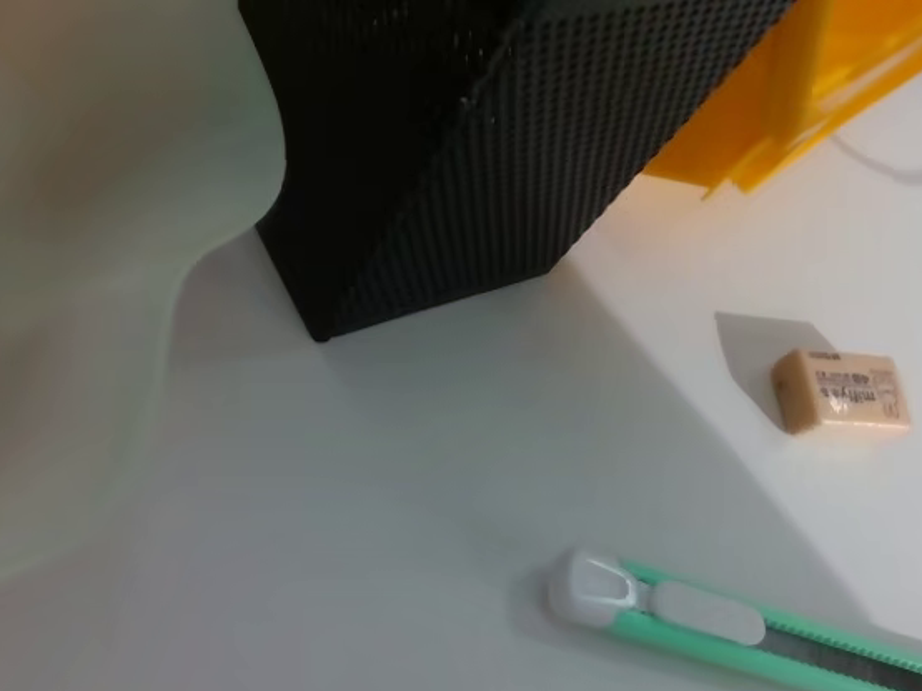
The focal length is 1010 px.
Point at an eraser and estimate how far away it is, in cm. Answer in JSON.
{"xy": [831, 392], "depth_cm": 26.5}
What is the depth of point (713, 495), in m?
0.254
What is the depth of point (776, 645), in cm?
23.0
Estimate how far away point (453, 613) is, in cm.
21.7
